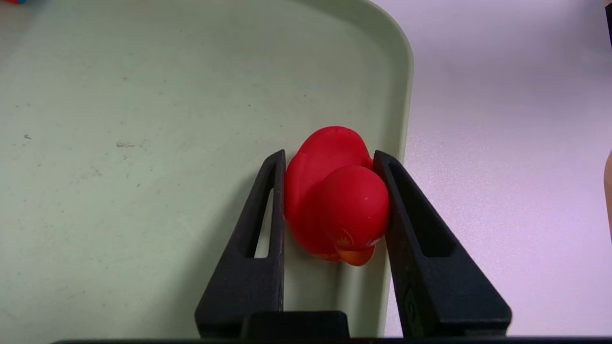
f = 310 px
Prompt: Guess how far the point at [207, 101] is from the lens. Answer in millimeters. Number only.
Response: 140

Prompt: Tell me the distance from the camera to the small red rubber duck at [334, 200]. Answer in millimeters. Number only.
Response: 94

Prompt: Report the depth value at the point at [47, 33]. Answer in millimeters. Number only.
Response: 131

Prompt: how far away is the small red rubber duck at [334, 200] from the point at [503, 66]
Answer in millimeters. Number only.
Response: 168

